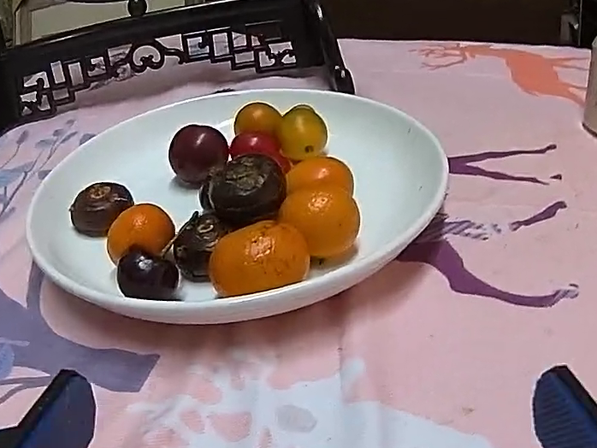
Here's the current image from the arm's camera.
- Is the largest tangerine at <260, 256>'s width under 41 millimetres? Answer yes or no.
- yes
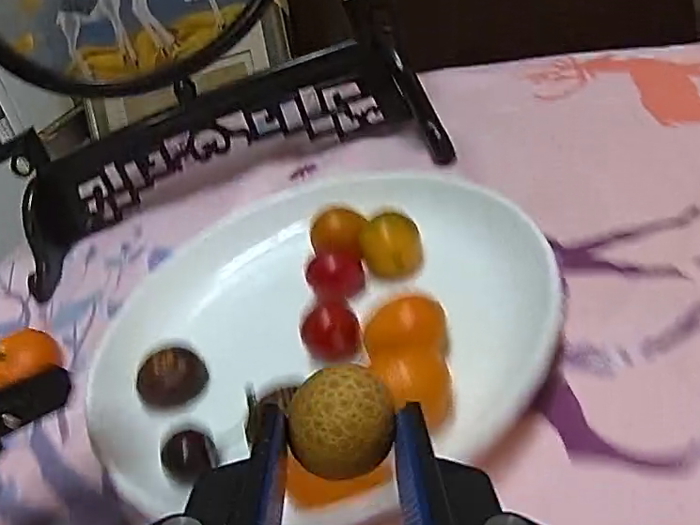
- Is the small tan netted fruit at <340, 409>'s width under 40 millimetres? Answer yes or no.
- yes
